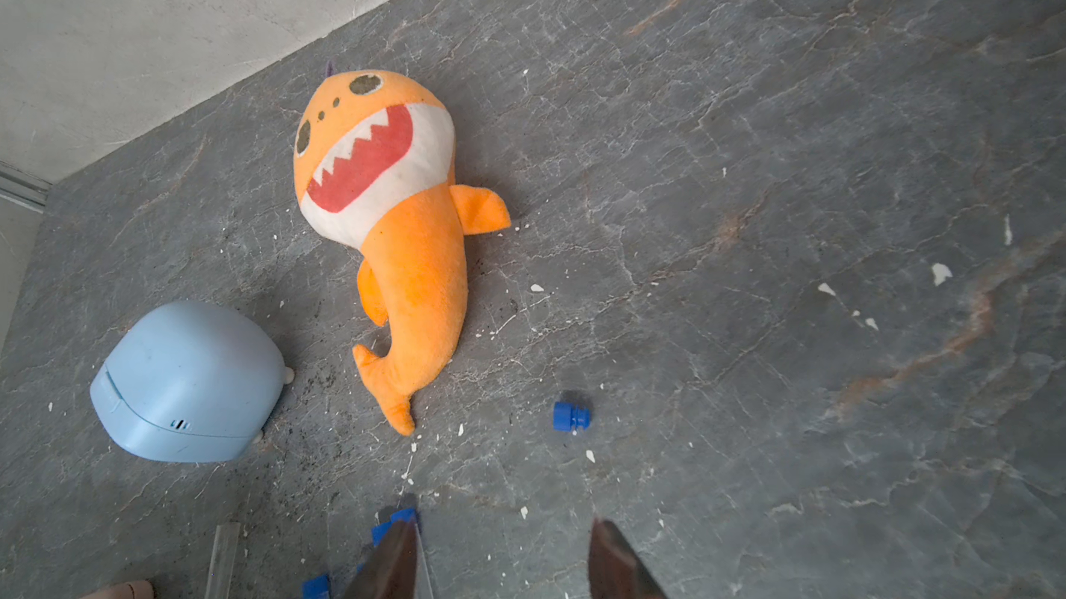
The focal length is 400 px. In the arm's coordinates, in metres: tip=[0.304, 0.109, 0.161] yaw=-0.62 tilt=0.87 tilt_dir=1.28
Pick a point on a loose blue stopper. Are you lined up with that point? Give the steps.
Loose blue stopper: at (570, 415)
Where the gripper would land if lowered vertically: (601, 495)
Gap right in the picture ~ -0.014 m
Gap up in the picture ~ 0.040 m
Picture right, in the arm's axes = (cos(yaw), sin(yaw)) = (cos(-0.62), sin(-0.62)) = (0.814, -0.581)
Picture up, in the arm's axes = (-sin(yaw), cos(yaw)) = (0.581, 0.814)
Move = gap right * picture right + gap up * picture up = -0.014 * (0.814, -0.581) + 0.040 * (0.581, 0.814) = (0.012, 0.041) m
New position = tip + move = (0.304, 0.109) + (0.012, 0.041) = (0.316, 0.150) m
Length of the move = sqrt(0.012**2 + 0.041**2) = 0.043 m
Lined up (within 0.02 m)? 0.043 >= 0.02, so no
